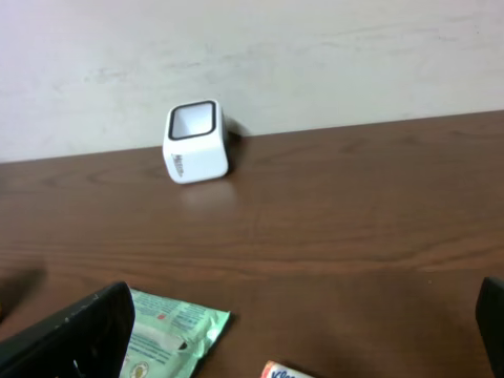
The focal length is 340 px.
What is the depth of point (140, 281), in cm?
34.6
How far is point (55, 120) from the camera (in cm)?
64.2
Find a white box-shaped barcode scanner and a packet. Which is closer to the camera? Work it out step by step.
White box-shaped barcode scanner: at (193, 145), depth ≈ 47.3 cm
Packet: at (176, 329), depth ≈ 25.9 cm
Depths: 25.9 < 47.3
Closer to the camera: packet
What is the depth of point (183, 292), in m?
0.323
